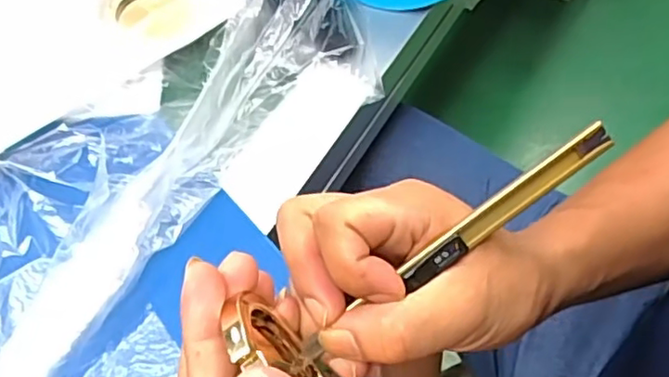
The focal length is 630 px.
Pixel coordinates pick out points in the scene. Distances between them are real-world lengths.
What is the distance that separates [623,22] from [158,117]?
4.205 ft

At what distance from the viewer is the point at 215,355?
0.658 ft

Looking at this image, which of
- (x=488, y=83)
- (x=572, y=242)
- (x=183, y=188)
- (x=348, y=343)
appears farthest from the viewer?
(x=488, y=83)

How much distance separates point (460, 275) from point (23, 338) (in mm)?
239

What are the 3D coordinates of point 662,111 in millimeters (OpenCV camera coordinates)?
(688, -160, 1337)

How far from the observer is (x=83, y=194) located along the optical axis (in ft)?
1.218

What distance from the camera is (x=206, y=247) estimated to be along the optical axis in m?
0.364

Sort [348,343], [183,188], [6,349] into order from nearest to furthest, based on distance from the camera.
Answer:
1. [348,343]
2. [6,349]
3. [183,188]

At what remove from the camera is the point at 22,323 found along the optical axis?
338 mm

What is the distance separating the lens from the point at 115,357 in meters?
0.331

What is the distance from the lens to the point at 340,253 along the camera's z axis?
0.229 meters

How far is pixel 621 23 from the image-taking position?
1.394 metres

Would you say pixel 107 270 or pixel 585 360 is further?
pixel 585 360

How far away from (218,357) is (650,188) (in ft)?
0.769

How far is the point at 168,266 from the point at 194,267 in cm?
15.4

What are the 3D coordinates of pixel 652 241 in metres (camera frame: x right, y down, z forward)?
(0.155, 0.026, 0.312)

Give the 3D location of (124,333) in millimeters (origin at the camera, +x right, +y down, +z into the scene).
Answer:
(-113, 78, 337)

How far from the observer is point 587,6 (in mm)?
1407

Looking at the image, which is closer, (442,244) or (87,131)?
(442,244)

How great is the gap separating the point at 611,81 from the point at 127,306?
1.283 m

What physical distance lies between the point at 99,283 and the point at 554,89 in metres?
1.214

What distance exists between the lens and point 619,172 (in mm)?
334

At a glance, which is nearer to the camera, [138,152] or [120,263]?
[120,263]
